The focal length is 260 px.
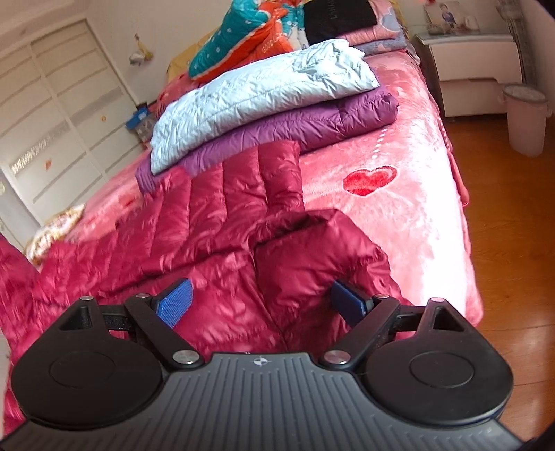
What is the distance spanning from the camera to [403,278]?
0.596ft

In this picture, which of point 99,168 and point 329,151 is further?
point 99,168

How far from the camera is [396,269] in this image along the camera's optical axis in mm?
189

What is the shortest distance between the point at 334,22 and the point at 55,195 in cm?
250.1

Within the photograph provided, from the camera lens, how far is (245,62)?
3.610 ft

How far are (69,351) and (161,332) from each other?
3.0 centimetres

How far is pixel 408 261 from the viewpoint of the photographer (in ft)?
0.62

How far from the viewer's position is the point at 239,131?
0.41m

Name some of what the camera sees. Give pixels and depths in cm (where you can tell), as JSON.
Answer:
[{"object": "light blue jacket", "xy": [263, 90], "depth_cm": 36.3}, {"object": "white nightstand", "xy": [475, 69]}, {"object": "pink bed", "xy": [409, 215], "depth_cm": 22.3}]

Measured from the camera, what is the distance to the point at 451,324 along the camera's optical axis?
6.8 cm

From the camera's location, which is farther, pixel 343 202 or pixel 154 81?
pixel 154 81

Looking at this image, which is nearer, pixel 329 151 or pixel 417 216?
pixel 417 216

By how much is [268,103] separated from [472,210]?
2.525 ft

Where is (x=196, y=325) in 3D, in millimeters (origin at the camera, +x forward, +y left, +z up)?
(185, 59, -77)

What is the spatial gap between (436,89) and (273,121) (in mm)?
1180

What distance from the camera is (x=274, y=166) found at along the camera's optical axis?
0.31m

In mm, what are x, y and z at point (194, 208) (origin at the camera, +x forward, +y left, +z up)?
(309, 95, 23)

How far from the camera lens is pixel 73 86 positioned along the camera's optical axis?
68.57 inches
